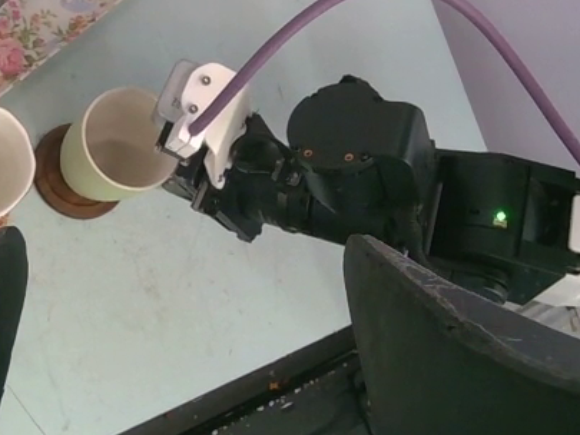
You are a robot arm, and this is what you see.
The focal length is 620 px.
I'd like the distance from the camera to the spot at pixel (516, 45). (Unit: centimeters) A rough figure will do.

87

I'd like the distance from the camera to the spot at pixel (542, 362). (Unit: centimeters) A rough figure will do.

8

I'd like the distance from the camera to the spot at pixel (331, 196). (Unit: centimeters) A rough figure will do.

35

